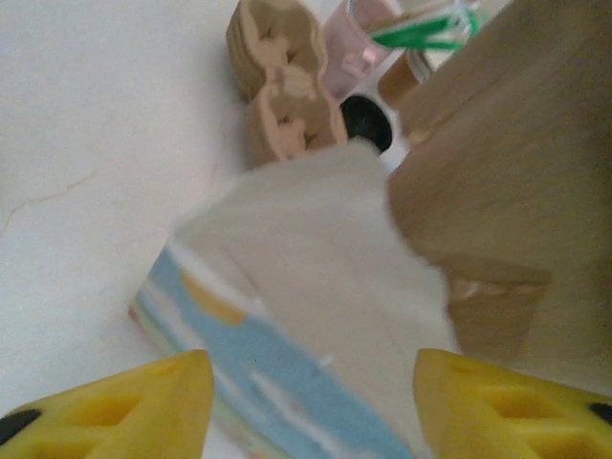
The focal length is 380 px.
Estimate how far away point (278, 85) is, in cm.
40.4
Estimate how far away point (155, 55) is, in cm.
42.5
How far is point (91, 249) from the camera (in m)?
0.337
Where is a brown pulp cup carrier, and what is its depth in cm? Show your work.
Location: (294, 120)
Opposite edges: (238, 86), (327, 64)
Apparent size = √((327 - 238)² + (86 - 64)²) = 92 px
True size ≈ 10.6 cm
Depth = focal length × true size / apparent size = 380 × 10.6 / 92 = 43.8 cm
